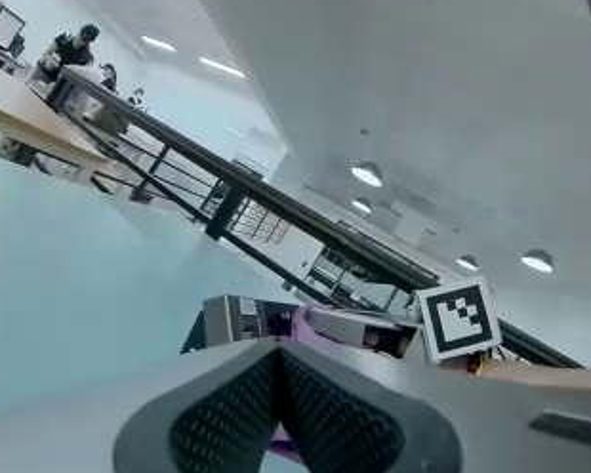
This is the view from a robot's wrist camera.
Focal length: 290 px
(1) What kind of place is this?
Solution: A large indoor workspace
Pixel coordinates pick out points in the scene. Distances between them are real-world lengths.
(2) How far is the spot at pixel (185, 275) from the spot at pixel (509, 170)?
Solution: 190 in
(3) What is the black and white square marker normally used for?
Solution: It helps a camera work out position and orientation.
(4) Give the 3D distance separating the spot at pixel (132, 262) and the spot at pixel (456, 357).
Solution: 18 in
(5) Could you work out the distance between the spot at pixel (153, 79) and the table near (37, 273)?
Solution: 274 in
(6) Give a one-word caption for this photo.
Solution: Gripper
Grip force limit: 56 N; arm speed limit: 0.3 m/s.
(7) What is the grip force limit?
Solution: The grip force limit is 56 N.
